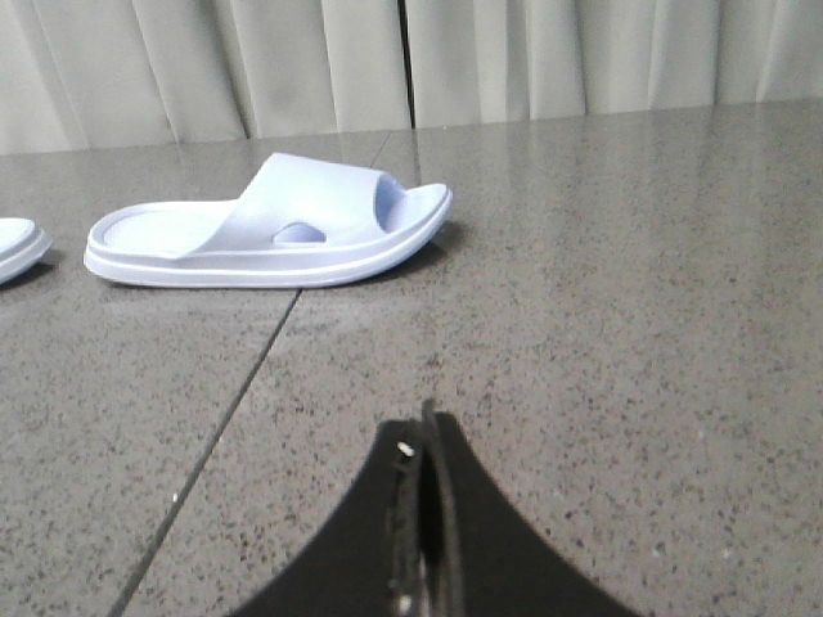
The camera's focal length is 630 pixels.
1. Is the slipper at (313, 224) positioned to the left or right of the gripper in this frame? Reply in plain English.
From what I can see, left.
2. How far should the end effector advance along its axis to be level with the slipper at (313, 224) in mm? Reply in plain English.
The slipper at (313, 224) is 263 mm ahead.
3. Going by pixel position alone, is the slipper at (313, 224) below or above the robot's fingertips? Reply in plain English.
In the picture, the slipper at (313, 224) is above the robot's fingertips.
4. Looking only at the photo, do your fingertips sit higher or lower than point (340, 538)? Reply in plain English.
The fingertips are higher in the photo.
